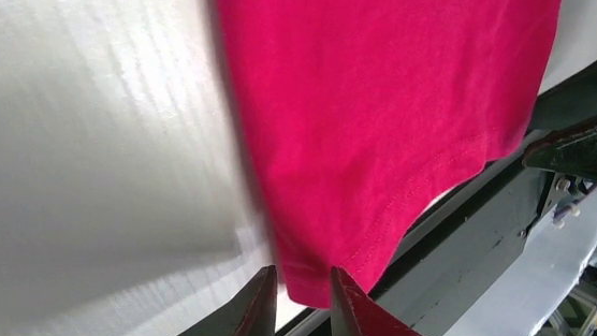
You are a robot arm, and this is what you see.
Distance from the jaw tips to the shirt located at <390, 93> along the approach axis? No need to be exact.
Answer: 0.05 m.
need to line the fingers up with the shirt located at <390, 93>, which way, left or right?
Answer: Right.
